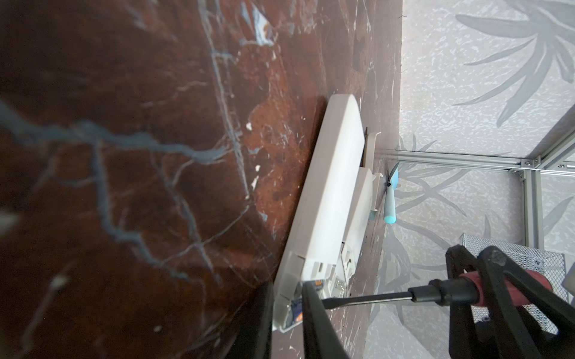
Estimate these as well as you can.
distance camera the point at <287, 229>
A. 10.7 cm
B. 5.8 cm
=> A. 10.7 cm
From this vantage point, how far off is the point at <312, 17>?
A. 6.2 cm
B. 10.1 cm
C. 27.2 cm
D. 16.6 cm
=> B. 10.1 cm
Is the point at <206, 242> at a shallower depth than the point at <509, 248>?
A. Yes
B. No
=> A. Yes
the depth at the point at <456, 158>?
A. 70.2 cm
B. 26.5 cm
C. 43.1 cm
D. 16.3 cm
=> A. 70.2 cm
